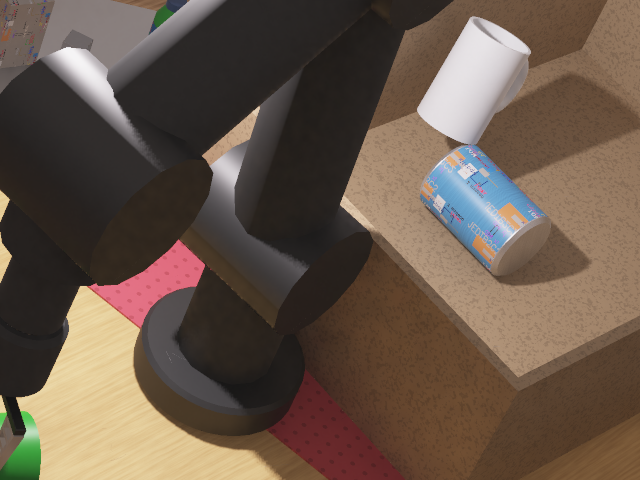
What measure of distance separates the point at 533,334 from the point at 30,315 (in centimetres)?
66.7

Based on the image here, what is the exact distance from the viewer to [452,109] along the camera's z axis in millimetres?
2119

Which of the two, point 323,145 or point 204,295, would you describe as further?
point 204,295

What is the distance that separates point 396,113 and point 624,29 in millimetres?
296

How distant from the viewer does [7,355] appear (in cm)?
157.2

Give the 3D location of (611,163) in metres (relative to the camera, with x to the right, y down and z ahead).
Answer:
(0.295, -0.077, 2.310)

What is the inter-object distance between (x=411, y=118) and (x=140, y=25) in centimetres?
135.6

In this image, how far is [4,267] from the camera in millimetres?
1952

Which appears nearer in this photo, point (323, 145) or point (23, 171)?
point (23, 171)

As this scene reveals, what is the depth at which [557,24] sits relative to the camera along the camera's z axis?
234.5 cm

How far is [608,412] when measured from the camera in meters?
2.005

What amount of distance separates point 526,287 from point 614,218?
0.162 meters

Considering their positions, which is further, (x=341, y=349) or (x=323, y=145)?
(x=341, y=349)

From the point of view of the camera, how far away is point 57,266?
1513mm

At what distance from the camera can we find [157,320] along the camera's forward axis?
6.277 ft

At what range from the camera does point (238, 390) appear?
1887 mm

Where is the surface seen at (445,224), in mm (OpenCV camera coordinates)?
(117, -14, 2138)
